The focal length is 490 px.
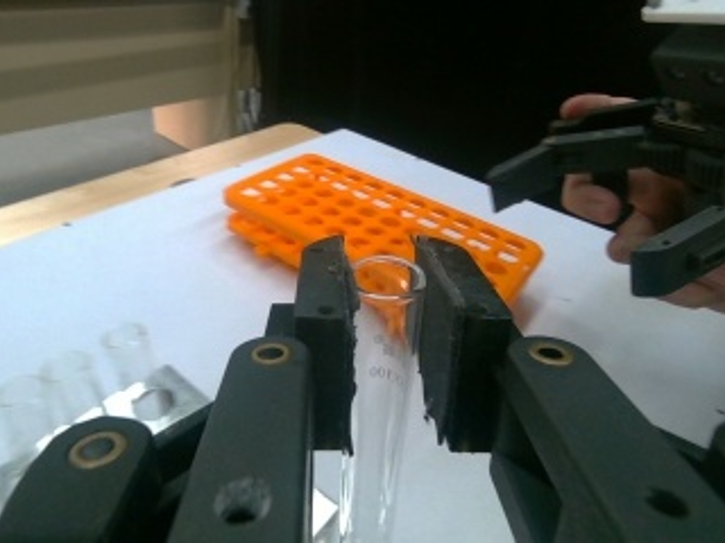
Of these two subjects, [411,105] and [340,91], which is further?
[340,91]

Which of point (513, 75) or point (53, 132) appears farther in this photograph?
point (53, 132)

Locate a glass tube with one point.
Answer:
[381, 340]

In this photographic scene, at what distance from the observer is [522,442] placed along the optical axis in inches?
3.02

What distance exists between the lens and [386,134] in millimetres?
1396

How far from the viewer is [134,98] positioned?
5.237ft

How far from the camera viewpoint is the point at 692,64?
0.726 ft

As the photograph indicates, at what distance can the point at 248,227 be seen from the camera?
1.367 feet

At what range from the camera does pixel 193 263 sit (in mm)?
400

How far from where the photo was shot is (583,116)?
286 mm

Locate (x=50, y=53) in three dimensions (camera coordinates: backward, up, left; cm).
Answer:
(-134.6, 62.9, 89.4)

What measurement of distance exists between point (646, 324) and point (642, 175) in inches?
7.18

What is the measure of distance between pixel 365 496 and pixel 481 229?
0.337 meters

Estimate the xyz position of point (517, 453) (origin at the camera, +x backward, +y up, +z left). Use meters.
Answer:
(-0.078, -0.028, -0.024)

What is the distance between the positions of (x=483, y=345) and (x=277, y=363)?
0.111 feet

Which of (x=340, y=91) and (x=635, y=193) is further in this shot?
(x=340, y=91)

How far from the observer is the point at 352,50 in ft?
4.567

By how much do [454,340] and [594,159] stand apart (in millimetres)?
227
